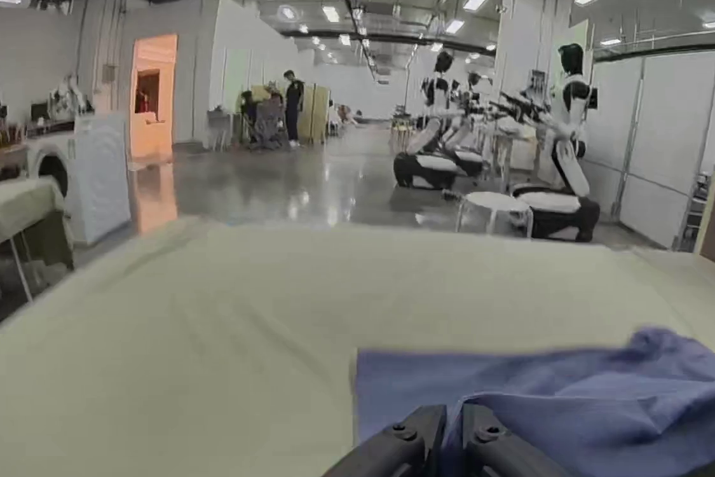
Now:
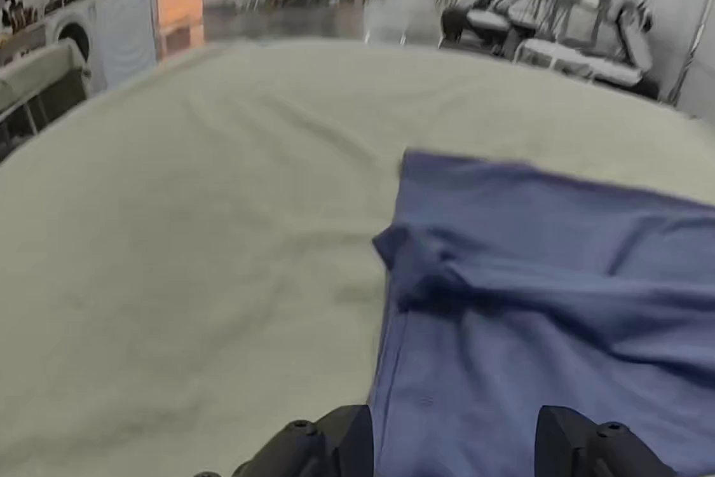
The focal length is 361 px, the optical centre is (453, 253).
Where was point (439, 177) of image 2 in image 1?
[384, 389]
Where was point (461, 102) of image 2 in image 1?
[403, 299]
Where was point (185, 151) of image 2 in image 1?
[185, 360]
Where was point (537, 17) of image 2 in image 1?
[483, 152]
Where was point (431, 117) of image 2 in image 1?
[378, 323]
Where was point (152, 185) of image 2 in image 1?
[165, 393]
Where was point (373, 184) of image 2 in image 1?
[335, 400]
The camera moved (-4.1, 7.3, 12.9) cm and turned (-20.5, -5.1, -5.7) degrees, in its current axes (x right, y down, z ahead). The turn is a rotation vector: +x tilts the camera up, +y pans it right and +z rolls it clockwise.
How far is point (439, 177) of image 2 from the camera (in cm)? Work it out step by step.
In image 1: (384, 389)
Lens distortion: too large to triangulate
Depth by eye ≈ 33.2 cm
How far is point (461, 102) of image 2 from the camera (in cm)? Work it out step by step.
In image 1: (403, 299)
Lens distortion: too large to triangulate
Depth by eye ≈ 52.8 cm
